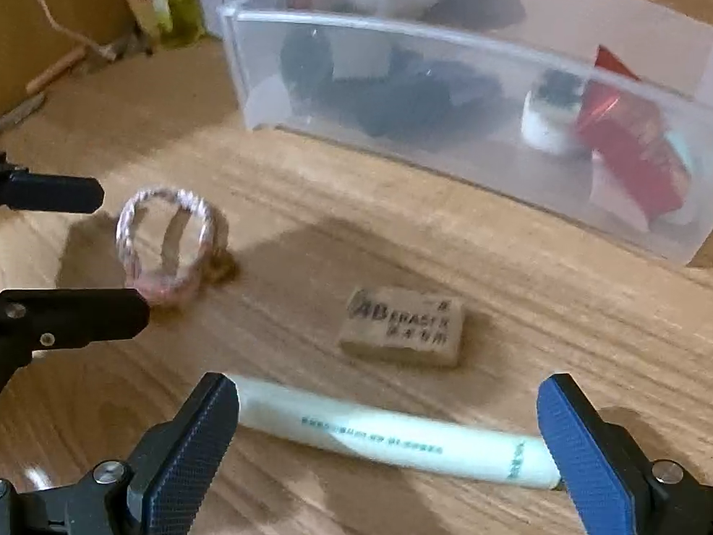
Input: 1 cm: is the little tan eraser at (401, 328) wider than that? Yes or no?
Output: yes
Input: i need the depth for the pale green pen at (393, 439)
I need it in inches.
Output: 4.6 in
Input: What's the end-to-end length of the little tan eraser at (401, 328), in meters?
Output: 0.040 m
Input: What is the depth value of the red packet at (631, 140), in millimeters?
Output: 145 mm
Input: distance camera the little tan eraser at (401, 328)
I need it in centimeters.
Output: 14.5 cm
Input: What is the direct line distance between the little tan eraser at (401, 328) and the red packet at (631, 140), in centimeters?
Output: 11.1 cm
